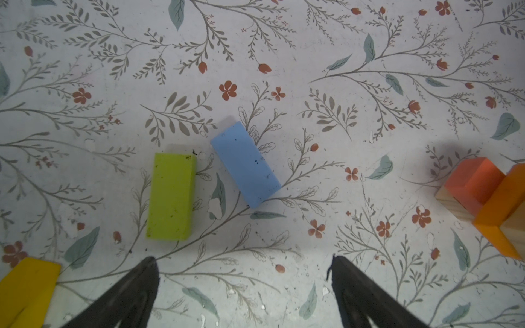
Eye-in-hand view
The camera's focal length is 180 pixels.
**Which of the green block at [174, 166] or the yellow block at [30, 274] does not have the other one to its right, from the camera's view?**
the green block

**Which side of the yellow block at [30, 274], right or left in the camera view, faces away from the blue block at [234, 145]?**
left

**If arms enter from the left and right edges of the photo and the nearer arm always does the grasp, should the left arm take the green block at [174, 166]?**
yes

